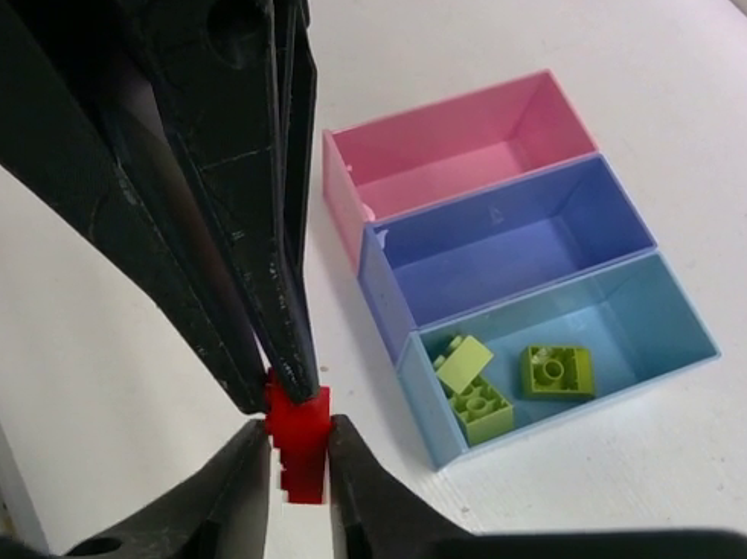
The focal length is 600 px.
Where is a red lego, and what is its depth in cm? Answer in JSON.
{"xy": [298, 428], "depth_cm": 13.9}
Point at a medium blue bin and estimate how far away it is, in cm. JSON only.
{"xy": [436, 264], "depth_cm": 43.5}
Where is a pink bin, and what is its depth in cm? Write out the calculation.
Location: (413, 159)
Endpoints: (330, 206), (559, 91)
Span in pixels = √((559 - 330)² + (206 - 91)²) = 256 px
Real span ≈ 17.4 cm
Distance = focal length · real span / span in pixels = 600 · 17.4 / 256 = 40.8 cm
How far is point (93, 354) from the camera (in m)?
0.414
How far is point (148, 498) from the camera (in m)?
0.383
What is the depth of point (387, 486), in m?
0.097
